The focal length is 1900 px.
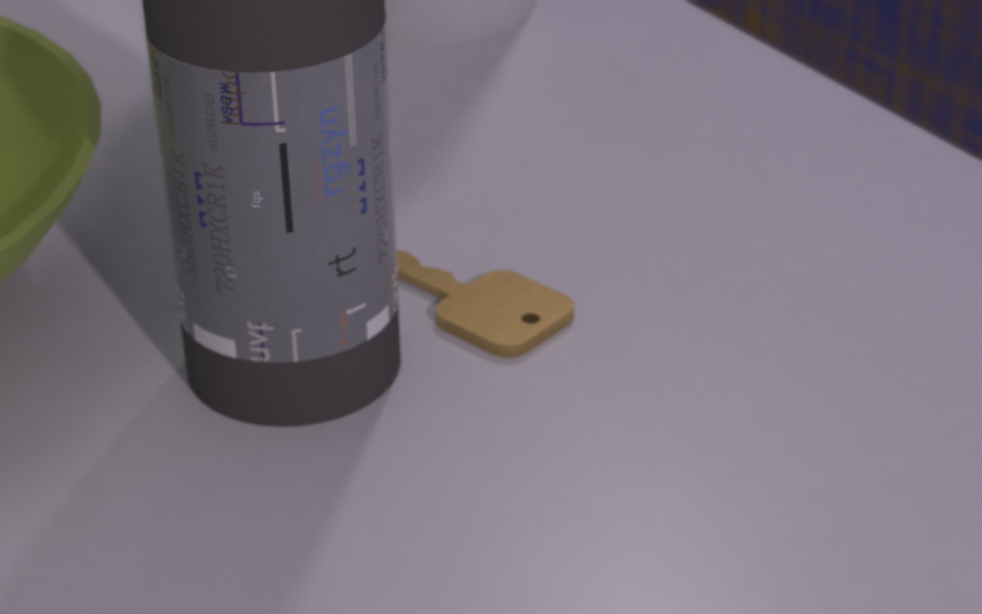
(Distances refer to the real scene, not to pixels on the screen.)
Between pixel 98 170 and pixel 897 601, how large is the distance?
22.1 centimetres

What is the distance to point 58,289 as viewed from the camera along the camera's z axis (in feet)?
1.320

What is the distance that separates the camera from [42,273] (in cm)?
40.8

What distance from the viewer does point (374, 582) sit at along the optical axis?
1.060 feet

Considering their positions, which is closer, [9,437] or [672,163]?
[9,437]

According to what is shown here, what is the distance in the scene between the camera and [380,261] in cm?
35.4

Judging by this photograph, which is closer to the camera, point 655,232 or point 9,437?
point 9,437

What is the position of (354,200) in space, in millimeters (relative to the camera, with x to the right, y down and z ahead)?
(-25, -19, 341)

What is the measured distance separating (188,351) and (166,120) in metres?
0.051

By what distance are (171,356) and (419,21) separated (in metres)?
0.152

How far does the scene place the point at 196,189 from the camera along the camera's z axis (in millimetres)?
337

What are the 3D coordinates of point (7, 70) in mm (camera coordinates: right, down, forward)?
(-109, -53, 428)

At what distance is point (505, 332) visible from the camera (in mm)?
381

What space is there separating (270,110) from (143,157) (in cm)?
13.5

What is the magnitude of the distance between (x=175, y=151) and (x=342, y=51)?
3.7 cm

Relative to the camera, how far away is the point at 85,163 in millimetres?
374

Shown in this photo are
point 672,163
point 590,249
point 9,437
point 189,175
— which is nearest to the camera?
point 189,175

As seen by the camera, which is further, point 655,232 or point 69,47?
point 69,47

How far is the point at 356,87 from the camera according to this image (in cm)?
33.0

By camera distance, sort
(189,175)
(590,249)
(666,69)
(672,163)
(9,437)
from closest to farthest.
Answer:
(189,175) < (9,437) < (590,249) < (672,163) < (666,69)

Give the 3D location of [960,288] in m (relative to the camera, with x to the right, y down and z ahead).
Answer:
(0.099, -0.004, 0.399)

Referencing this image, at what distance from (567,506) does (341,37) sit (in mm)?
92

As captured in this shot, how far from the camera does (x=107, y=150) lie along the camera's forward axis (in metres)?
0.455
